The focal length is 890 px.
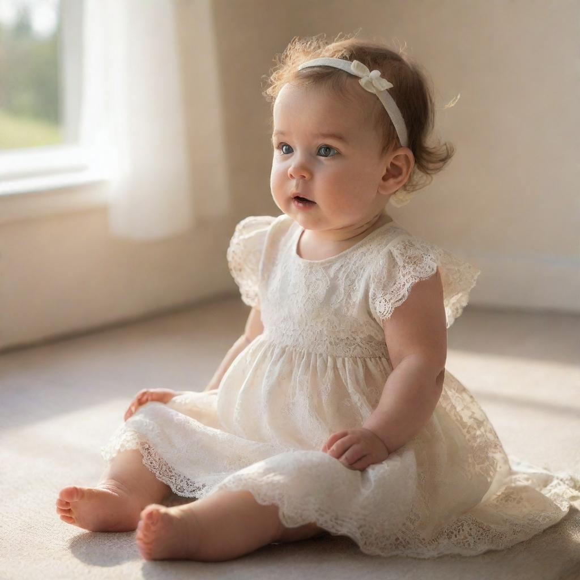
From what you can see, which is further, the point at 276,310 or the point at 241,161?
the point at 241,161

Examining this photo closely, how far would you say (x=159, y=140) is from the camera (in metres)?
2.32

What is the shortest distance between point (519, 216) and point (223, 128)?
2.94 feet

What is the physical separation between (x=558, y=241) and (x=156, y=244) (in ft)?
3.66

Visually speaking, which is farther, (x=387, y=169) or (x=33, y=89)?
(x=33, y=89)

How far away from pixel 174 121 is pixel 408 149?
123 centimetres

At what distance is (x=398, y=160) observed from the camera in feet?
4.05

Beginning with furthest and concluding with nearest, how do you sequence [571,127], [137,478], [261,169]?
[261,169] → [571,127] → [137,478]

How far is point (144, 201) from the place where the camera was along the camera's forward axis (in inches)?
90.7

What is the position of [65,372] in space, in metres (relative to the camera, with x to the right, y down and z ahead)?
(-0.50, 0.19, 1.99)

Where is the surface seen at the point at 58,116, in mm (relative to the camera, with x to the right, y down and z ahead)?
(-632, -474, 2422)

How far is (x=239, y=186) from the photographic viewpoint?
108 inches

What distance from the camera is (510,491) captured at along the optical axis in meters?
1.24

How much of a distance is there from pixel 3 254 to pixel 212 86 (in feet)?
2.41

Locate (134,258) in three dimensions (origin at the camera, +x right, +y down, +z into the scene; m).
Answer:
(-0.43, -0.09, 2.46)

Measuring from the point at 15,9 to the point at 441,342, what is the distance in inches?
64.5

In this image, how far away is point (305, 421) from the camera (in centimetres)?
117

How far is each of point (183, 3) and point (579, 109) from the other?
108 cm

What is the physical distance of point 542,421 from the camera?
1.63 metres

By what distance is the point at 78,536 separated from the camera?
44.8 inches

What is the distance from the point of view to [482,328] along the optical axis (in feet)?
7.59

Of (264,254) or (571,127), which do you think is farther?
(571,127)

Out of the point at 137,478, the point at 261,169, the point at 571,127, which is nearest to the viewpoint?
the point at 137,478
